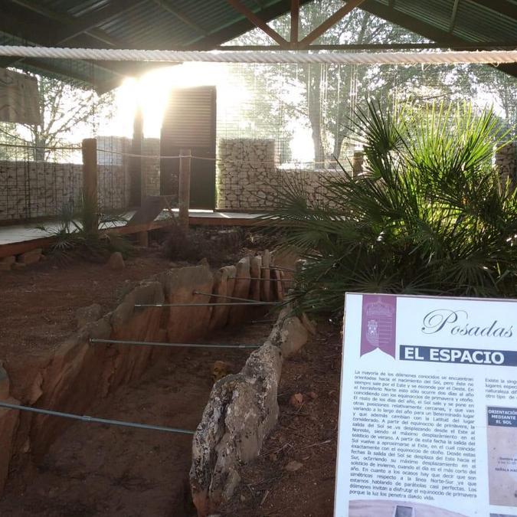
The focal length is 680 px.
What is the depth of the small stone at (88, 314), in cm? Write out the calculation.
Edges: (75, 321), (102, 307)
True size ≈ 22.3 cm
Size in pixels = √((102 − 75)² + (321 − 307)²) = 30 px
Distance = focal length × true size ÷ size in pixels = 680 × 22.3 ÷ 30 = 505.5 cm
